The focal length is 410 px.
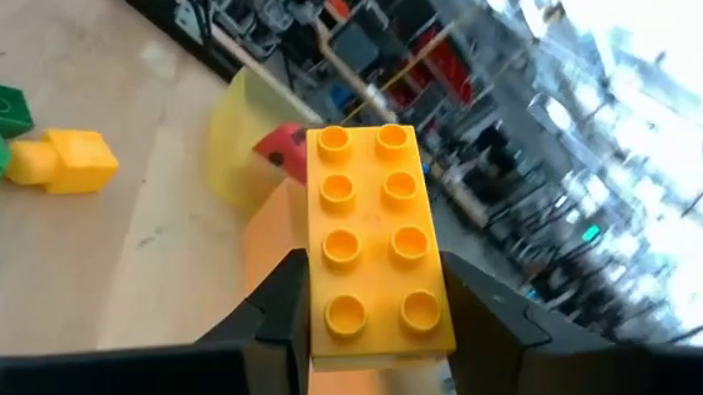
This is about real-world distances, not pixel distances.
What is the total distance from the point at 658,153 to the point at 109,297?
5088 millimetres

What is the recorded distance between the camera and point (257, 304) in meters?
0.07

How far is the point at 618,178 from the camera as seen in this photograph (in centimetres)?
432.0

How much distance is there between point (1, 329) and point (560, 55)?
4.99m

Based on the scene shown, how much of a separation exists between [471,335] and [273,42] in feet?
7.22

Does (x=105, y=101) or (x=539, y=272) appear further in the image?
(x=539, y=272)

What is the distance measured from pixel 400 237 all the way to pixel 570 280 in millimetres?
5089

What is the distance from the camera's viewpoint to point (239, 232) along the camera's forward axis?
0.40 m

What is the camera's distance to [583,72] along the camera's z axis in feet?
14.02

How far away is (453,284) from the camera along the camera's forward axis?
0.309 ft

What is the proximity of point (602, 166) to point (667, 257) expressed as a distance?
3.524 feet

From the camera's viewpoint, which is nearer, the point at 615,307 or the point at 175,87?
the point at 175,87

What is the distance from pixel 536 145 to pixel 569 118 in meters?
0.41

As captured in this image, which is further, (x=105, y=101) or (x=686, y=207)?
(x=686, y=207)

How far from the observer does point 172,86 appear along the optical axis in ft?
1.52

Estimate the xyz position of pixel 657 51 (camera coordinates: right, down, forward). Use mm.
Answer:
(2786, -1331, 3753)

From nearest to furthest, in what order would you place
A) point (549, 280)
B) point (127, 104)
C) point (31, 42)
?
point (31, 42), point (127, 104), point (549, 280)

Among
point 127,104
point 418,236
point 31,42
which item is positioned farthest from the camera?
point 127,104

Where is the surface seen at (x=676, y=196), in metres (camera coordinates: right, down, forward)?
(3.220, -0.013, 4.084)

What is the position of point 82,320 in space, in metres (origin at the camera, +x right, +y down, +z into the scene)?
(-0.155, 0.071, 0.225)

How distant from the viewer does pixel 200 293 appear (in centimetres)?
30.6

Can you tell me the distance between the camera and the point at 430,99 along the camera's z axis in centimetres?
430.5

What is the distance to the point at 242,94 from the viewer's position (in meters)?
0.45
